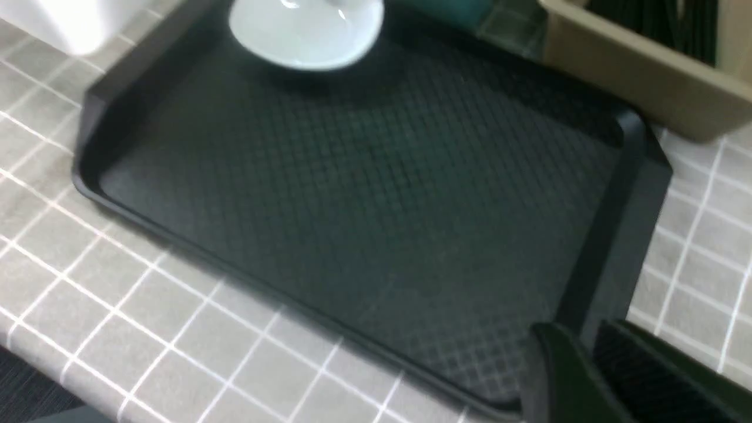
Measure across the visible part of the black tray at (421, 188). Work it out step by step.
Real span ≈ 42.9 cm
Edge pixels: (137, 46), (631, 296)
Apparent span = √((631 − 137)² + (296 − 46)²) = 554 px
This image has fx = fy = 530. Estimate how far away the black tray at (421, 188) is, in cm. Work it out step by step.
Distance from the camera = focal length × real span ÷ apparent span = 530 × 42.9 ÷ 554 = 41.0 cm
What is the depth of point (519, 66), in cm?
48.2
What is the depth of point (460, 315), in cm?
37.8
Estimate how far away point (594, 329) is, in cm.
36.3
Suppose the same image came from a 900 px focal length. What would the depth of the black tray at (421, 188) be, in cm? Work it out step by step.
Distance from the camera = focal length × real span ÷ apparent span = 900 × 42.9 ÷ 554 = 69.7 cm
